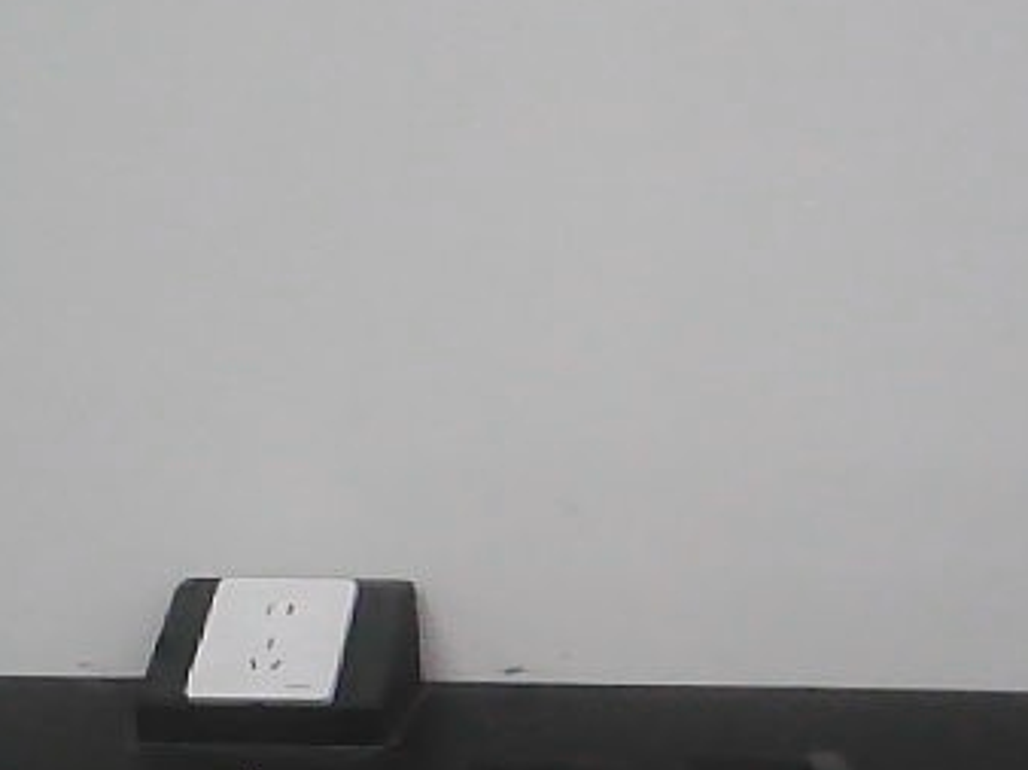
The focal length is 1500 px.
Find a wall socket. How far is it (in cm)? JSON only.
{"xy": [275, 631], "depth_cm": 87.3}
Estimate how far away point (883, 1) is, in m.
0.791
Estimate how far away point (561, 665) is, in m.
0.912
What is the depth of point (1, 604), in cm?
92.7
